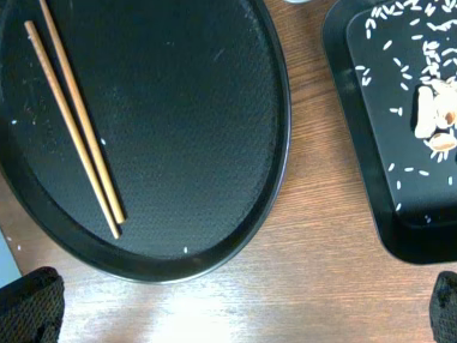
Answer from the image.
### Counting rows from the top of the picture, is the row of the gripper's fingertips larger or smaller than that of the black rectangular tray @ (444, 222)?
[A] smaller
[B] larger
B

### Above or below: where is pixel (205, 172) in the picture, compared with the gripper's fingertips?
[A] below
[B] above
B

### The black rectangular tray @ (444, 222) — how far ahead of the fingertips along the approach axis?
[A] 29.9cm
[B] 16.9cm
B

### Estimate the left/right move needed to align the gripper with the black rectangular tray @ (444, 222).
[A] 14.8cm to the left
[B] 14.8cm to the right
B

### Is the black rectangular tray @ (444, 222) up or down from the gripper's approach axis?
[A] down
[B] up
A

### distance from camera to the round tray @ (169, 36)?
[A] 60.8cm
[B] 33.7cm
B

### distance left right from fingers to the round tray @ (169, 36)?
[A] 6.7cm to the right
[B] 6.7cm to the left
B

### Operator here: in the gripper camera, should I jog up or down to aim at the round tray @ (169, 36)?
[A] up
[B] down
A

